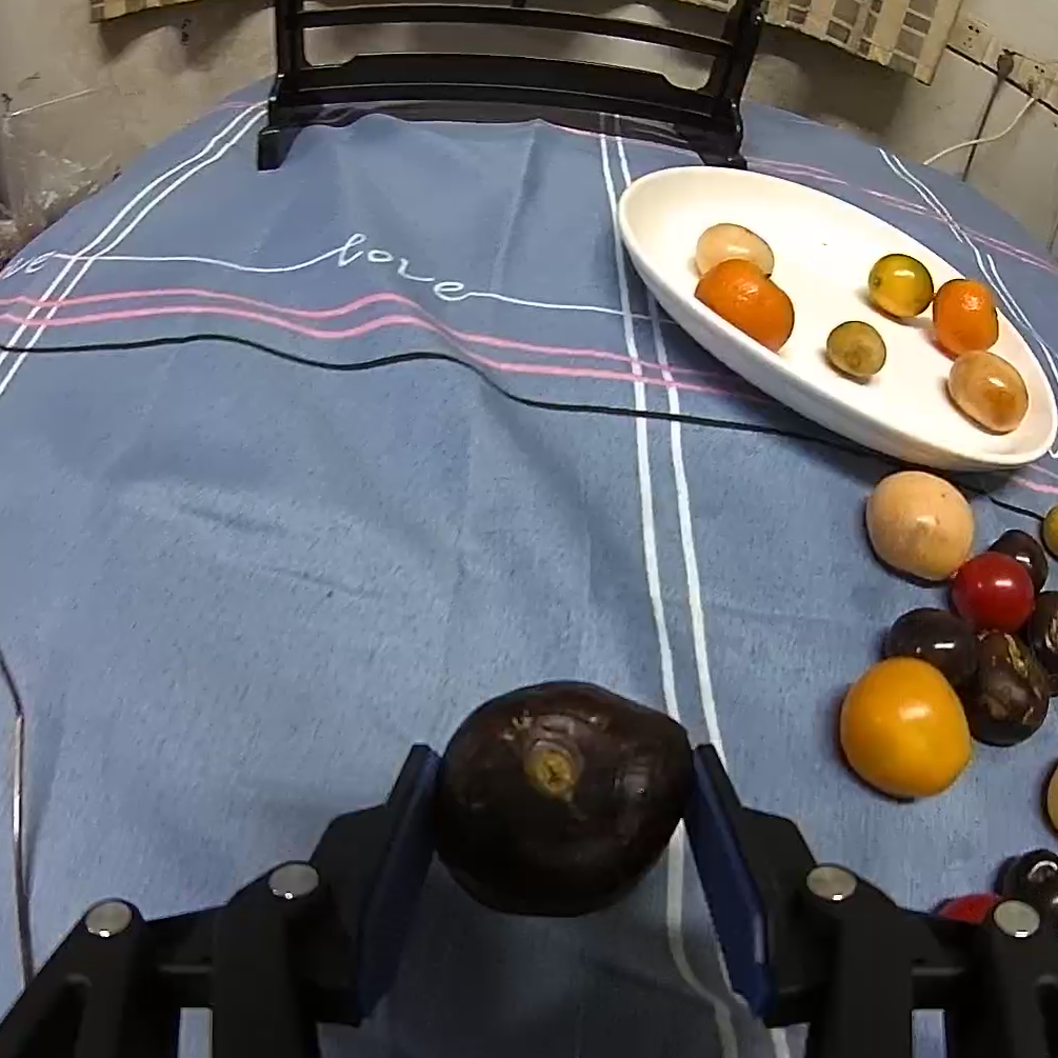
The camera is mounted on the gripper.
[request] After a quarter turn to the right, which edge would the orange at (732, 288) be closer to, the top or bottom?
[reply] bottom
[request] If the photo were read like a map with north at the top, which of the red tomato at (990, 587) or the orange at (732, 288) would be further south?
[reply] the red tomato
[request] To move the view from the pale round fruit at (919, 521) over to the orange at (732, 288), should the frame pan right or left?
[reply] left
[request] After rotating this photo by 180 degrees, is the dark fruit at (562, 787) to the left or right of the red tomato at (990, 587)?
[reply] right
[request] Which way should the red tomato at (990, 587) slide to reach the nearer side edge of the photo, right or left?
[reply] right
